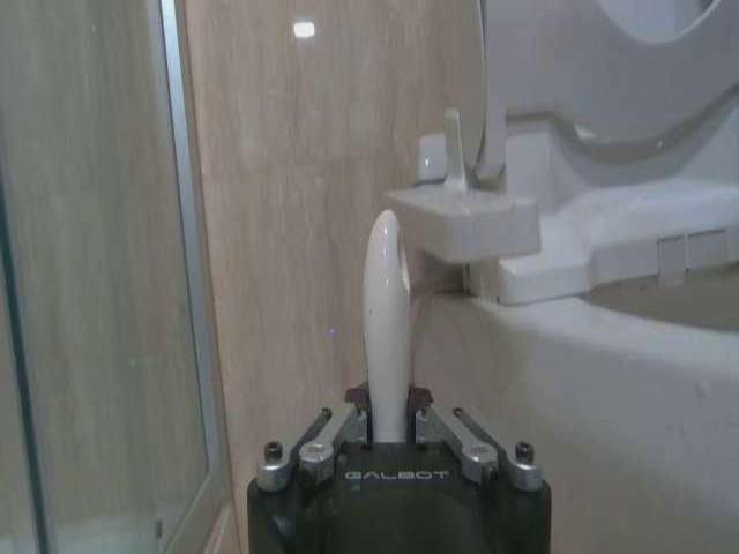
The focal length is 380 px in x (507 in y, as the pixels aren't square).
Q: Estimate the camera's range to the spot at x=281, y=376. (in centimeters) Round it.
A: Somewhere near 72 cm.
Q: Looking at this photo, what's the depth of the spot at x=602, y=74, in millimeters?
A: It's 386 mm away.
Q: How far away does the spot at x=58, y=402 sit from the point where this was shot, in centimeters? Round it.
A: That's 36 cm.
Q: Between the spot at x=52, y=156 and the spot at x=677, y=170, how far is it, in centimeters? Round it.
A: ~67 cm
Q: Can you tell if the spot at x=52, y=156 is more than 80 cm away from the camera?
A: No.
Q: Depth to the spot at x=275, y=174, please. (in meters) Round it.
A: The camera is 0.73 m from the spot at x=275, y=174.
